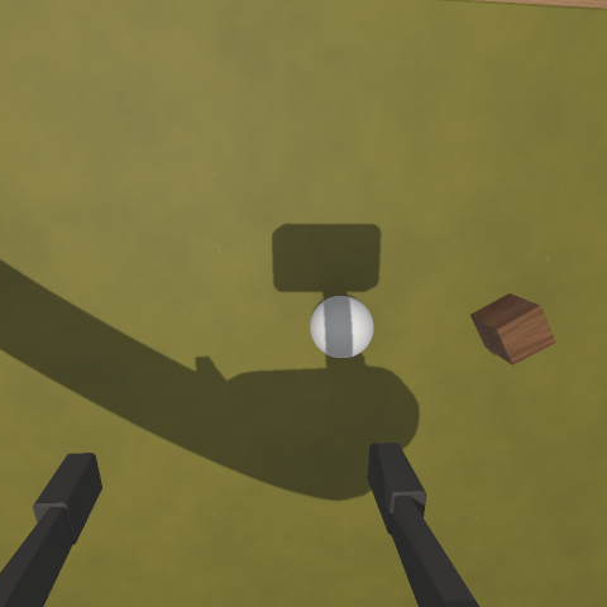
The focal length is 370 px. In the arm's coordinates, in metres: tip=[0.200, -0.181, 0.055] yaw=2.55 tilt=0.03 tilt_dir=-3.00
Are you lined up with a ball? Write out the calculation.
Ball: at (342, 326)
Spot straight below the gripper: (238, 322)
Gap right in the picture ~ 0.062 m
Gap up in the picture ~ 0.009 m
Picture right, in the arm's axes = (cos(yaw), sin(yaw)) = (cos(2.55), sin(2.55)) = (-0.830, 0.558)
Picture up, in the arm's axes = (-sin(yaw), cos(yaw)) = (-0.558, -0.830)
Move = gap right * picture right + gap up * picture up = 0.062 * (-0.830, 0.558) + 0.009 * (-0.558, -0.830) = (-0.056, 0.027) m
Target = tip + move = (0.200, -0.181) + (-0.056, 0.027) = (0.144, -0.154) m
Distance to move = sqrt((-0.056)**2 + 0.027**2) = 0.062 m
Lined up (within 0.02 m)? 0.062 >= 0.02, so no
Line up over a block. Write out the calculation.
Block: at (514, 328)
Spot straight below the gripper: (238, 322)
Gap right in the picture ~ 0.171 m
Gap up in the picture ~ 0.000 m
Picture right, in the arm's axes = (cos(yaw), sin(yaw)) = (cos(2.55), sin(2.55)) = (-0.830, 0.558)
Picture up, in the arm's axes = (-sin(yaw), cos(yaw)) = (-0.558, -0.830)
Move = gap right * picture right + gap up * picture up = 0.171 * (-0.830, 0.558) + 0.000 * (-0.558, -0.830) = (-0.142, 0.095) m
Target = tip + move = (0.200, -0.181) + (-0.142, 0.095) = (0.058, -0.086) m
Distance to move = sqrt((-0.142)**2 + 0.095**2) = 0.171 m
Lined up before the move (within 0.02 m)? 0.171 >= 0.02, so no
